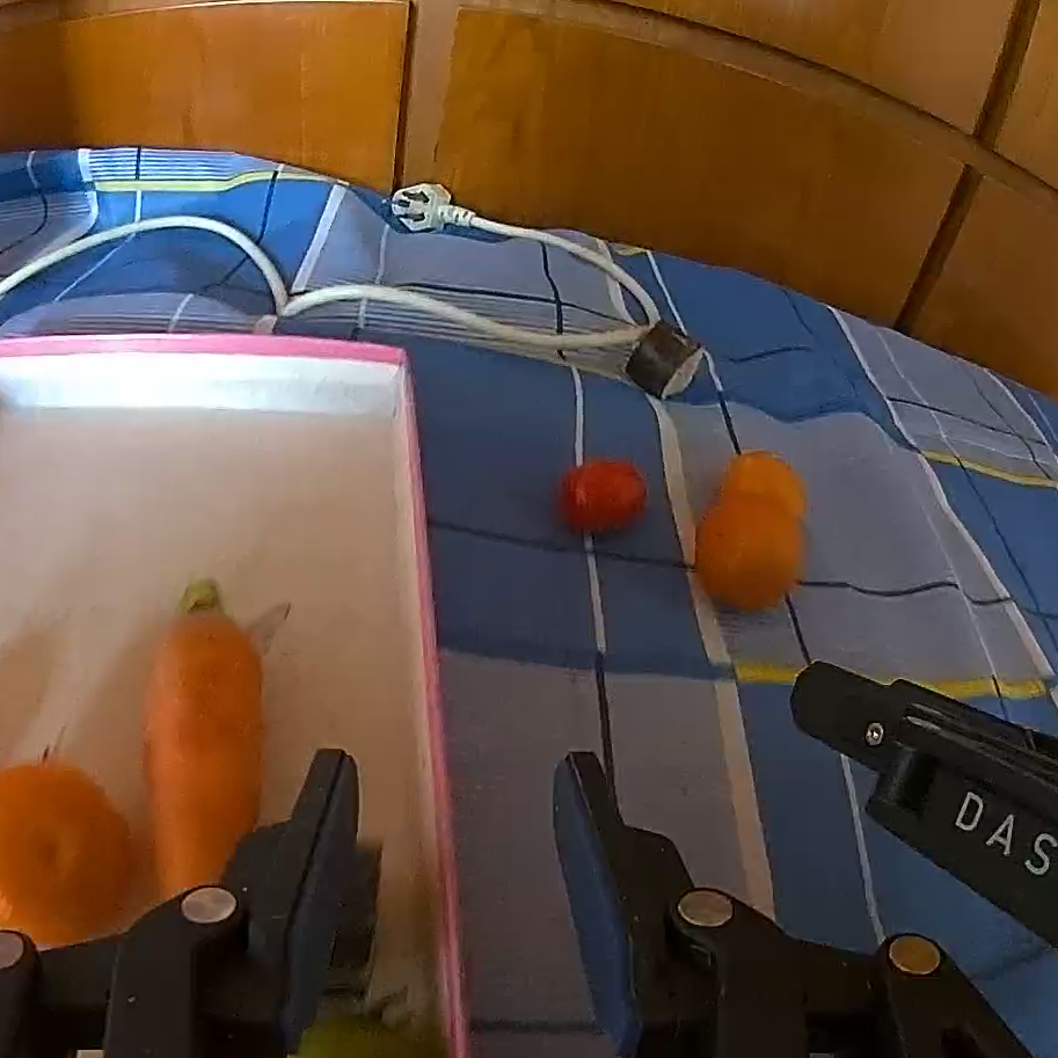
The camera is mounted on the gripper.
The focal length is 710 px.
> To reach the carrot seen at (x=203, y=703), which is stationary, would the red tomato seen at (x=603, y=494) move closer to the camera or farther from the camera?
closer
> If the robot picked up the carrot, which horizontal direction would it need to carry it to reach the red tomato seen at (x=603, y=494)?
right
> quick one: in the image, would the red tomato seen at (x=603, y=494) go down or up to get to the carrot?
down
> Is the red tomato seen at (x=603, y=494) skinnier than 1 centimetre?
no
